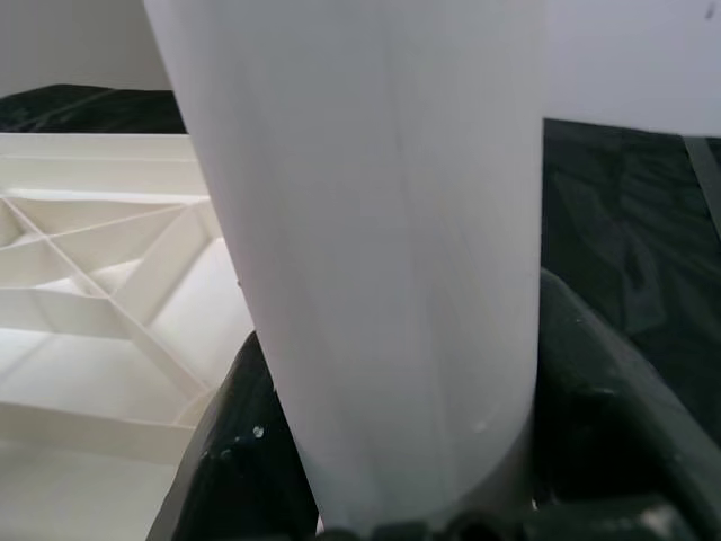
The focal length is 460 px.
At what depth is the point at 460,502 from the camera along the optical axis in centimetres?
6.1

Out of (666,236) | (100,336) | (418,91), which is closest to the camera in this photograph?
(418,91)

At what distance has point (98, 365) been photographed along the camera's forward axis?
8.72 inches

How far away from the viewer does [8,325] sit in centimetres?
23.8

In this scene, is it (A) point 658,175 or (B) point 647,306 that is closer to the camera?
(B) point 647,306

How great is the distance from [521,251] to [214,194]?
0.040 metres

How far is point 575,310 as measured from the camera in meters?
0.065

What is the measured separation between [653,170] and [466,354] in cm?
45.5

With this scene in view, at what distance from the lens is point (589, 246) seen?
13.10 inches

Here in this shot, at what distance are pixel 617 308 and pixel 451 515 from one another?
10.33 inches

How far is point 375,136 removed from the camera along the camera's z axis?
5.1 centimetres

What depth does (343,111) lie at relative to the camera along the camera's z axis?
0.050m

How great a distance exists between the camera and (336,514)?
66 mm

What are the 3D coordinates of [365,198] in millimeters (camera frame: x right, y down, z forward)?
(0, -8, 53)

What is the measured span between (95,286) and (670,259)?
37.7 centimetres

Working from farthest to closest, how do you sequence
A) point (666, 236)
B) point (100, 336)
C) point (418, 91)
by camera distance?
point (666, 236), point (100, 336), point (418, 91)

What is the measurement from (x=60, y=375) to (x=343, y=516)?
20.6cm

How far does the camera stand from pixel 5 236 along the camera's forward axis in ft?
0.934

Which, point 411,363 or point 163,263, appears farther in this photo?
point 163,263

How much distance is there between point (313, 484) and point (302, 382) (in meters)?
0.019

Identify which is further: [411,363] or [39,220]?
[39,220]

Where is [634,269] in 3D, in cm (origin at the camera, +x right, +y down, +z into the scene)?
(18.8, 0.4, 31.4)

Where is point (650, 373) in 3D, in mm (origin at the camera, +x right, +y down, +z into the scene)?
(36, 14, 57)
